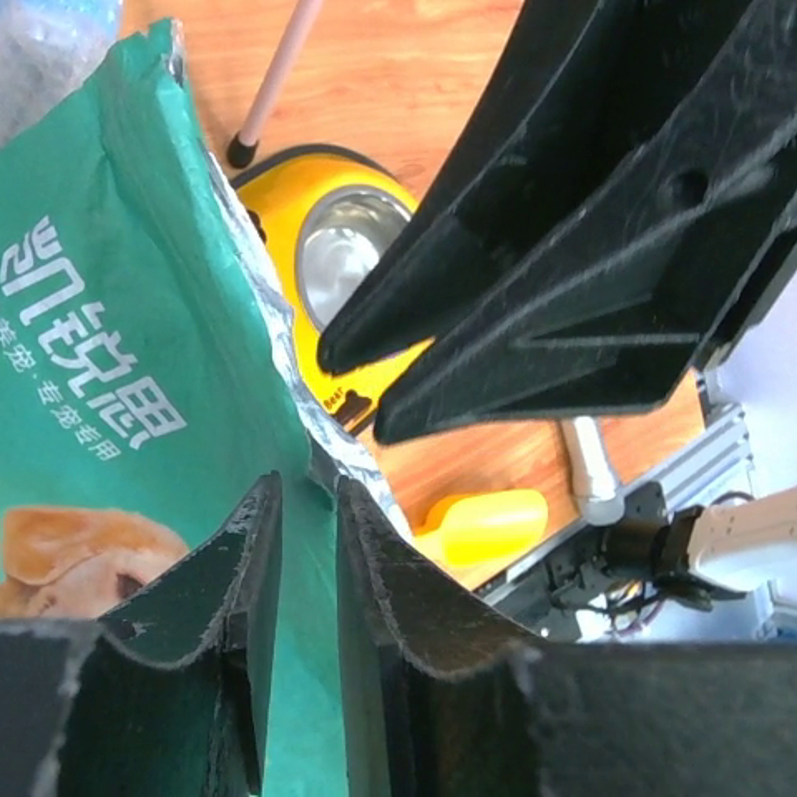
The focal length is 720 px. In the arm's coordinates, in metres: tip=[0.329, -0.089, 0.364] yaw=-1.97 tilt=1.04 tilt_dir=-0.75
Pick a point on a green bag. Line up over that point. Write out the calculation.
Green bag: pixel (35, 424)
Spot straight below the gripper: (308, 489)
Gap right in the picture ≈ -0.043 m
Gap up in the picture ≈ 0.014 m
Picture right, in the arm's axes = (cos(yaw), sin(yaw)) = (cos(-1.97), sin(-1.97)) = (-0.389, -0.921)
Picture up, in the arm's axes = (-sin(yaw), cos(yaw)) = (0.921, -0.389)
Move = gap right × picture right + gap up × picture up = -0.043 × (-0.389, -0.921) + 0.014 × (0.921, -0.389) = (0.030, 0.034) m
New position = tip + move = (0.329, -0.089) + (0.030, 0.034) = (0.359, -0.055) m
Distance to move = √(0.030² + 0.034²) = 0.045 m
Lined up already (within 0.02 m)? 0.045 ≥ 0.02, so no
